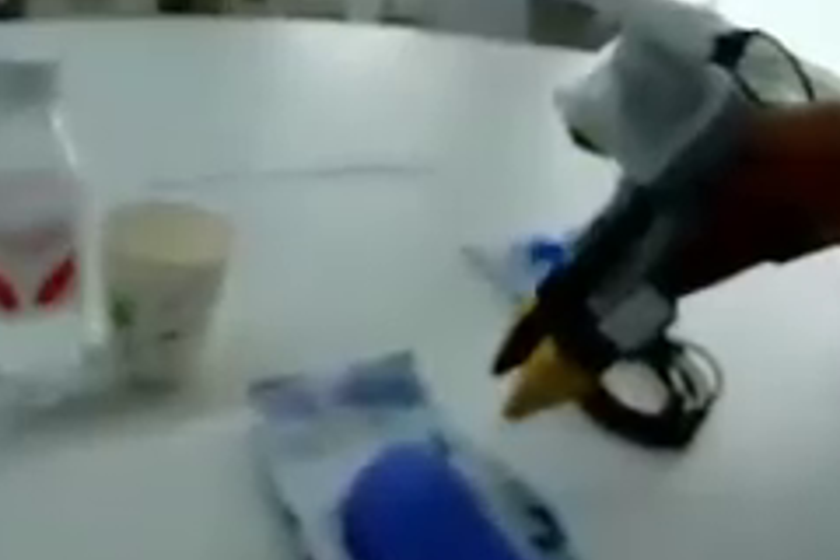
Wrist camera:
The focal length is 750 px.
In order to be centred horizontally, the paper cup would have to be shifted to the right.
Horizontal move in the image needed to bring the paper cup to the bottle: left.
